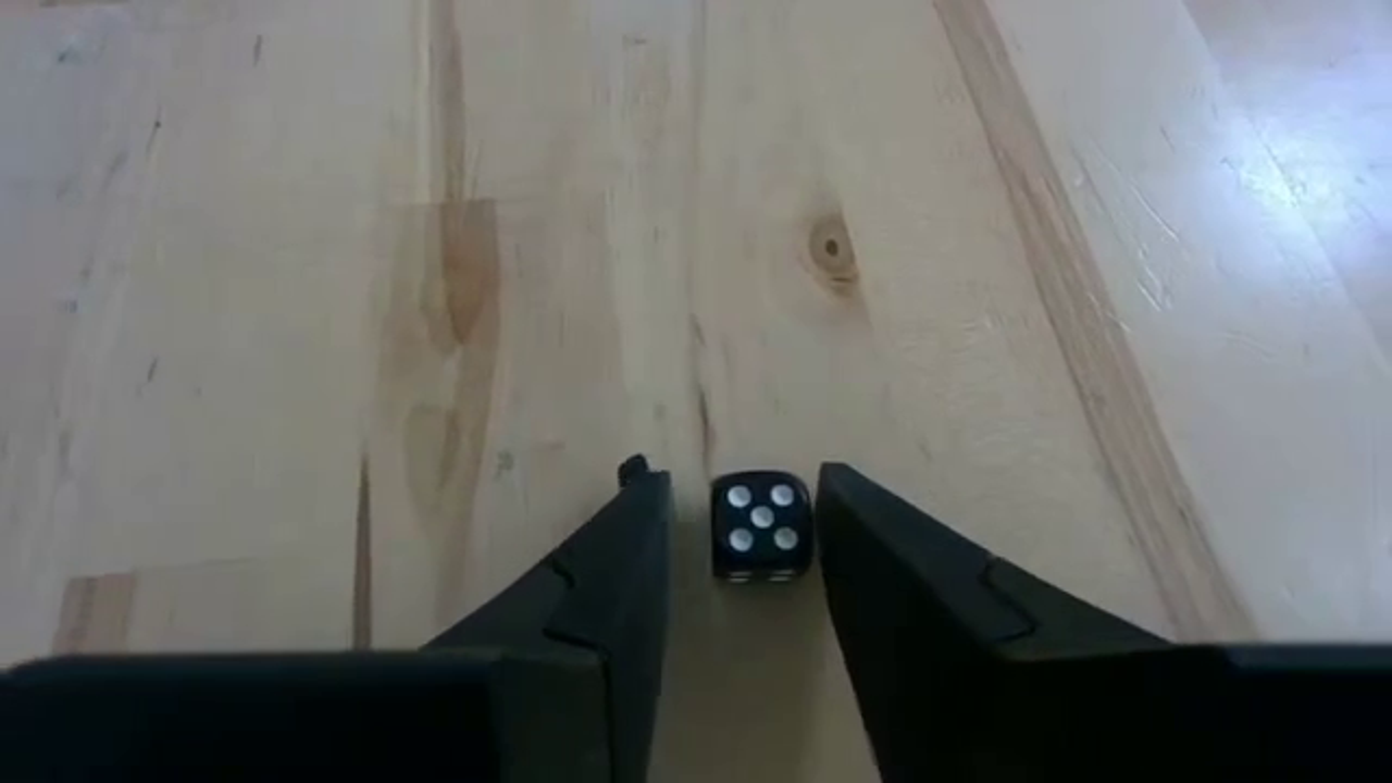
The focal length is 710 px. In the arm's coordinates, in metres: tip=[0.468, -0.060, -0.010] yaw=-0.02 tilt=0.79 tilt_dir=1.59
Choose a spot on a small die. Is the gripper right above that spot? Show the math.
Small die: pixel (762, 523)
Going straight down, the gripper lands at: (761, 507)
Error right in the picture ≈ 0.000 m
Error up in the picture ≈ -0.002 m
Picture right, in the arm's axes = (cos(yaw), sin(yaw)) = (cos(-0.02), sin(-0.02)) = (1.000, -0.020)
Picture up, in the arm's axes = (-sin(yaw), cos(yaw)) = (0.020, 1.000)
Move = error right * picture right + error up * picture up = 0.000 * (1.000, -0.020) + (-0.002) * (0.020, 1.000) = (0.000, -0.002) m
Target = tip + move = (0.468, -0.060) + (0.000, -0.002) = (0.468, -0.062) m
Distance to move = sqrt(0.000^2 + (-0.002)^2) = 0.002 m
Lined up (within 0.02 m)? 0.002 < 0.02, so yes
